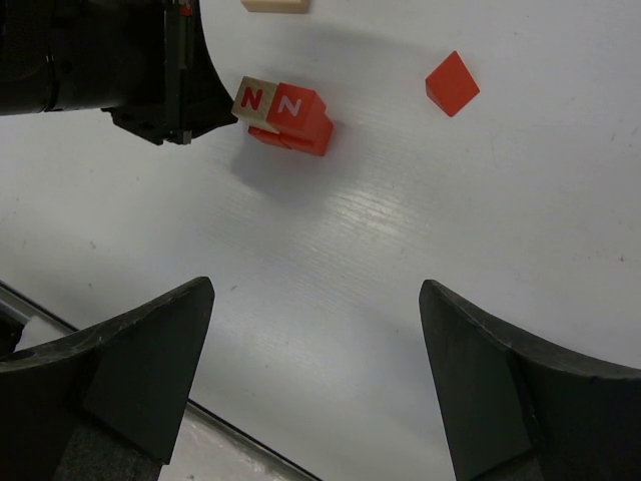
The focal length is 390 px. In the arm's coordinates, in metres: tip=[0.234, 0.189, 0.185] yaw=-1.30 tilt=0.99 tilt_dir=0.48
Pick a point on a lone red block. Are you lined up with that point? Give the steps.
Lone red block: pixel (453, 83)
Spot straight below the gripper: (387, 281)
Error right in the picture ≈ 0.053 m
Error up in the picture ≈ 0.147 m
Picture right, in the arm's axes = (cos(yaw), sin(yaw)) = (cos(-1.30), sin(-1.30)) = (0.267, -0.964)
Picture up, in the arm's axes = (-sin(yaw), cos(yaw)) = (0.964, 0.267)
Move = error right × picture right + error up × picture up = 0.053 × (0.267, -0.964) + 0.147 × (0.964, 0.267) = (0.156, -0.012) m
New position = tip + move = (0.234, 0.189) + (0.156, -0.012) = (0.390, 0.177) m
Length of the move = √(0.156² + (-0.012)²) = 0.156 m
Lined up (within 0.02 m)? 0.156 ≥ 0.02, so no
